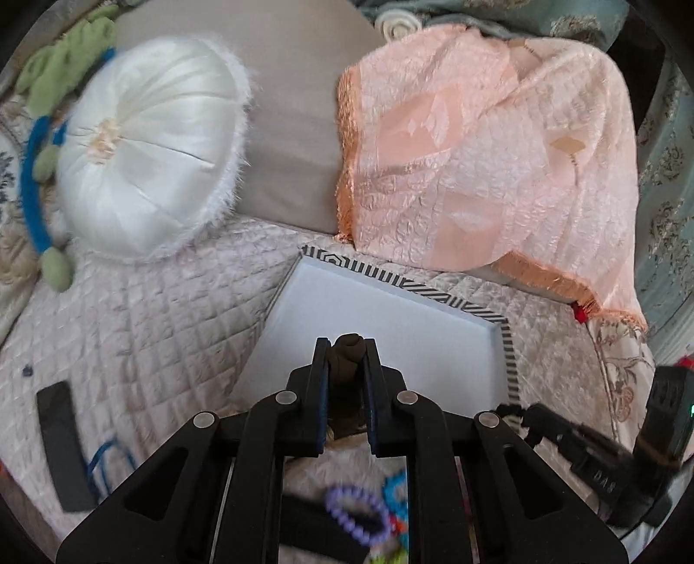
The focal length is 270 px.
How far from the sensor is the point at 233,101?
0.922ft

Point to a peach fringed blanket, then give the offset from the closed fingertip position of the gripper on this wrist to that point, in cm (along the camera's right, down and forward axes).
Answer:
(486, 143), offset (22.5, -25.6, 20.6)

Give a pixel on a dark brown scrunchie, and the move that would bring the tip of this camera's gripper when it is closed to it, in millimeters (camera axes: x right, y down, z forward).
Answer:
(349, 347), offset (3, -8, -18)

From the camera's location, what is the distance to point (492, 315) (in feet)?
1.17

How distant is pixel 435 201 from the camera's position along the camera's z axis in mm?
389

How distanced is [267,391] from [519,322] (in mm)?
434

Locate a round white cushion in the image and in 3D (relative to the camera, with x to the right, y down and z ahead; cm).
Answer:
(148, 152), at (-25.0, -16.9, 24.3)

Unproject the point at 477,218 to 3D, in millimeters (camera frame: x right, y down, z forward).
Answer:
(212, -105, 379)

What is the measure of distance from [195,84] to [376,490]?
20.22 inches

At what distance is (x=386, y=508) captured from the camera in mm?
190

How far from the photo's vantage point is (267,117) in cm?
35.0

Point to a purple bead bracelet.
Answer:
[356, 512]

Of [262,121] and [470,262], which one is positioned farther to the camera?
[470,262]

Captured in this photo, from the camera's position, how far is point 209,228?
33.0 cm

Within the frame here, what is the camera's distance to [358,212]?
1.382 feet

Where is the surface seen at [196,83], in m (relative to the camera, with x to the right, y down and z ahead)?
(-0.189, -0.258, 0.232)

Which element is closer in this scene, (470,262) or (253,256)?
(253,256)

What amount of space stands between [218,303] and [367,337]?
0.637ft

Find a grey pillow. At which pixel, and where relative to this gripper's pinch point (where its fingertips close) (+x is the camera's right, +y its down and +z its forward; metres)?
(295,143), offset (-0.076, -0.259, 0.251)

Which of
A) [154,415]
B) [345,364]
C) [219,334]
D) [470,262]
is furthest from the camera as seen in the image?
[470,262]

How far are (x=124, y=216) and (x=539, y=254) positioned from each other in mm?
663

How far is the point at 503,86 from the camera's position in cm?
29.4
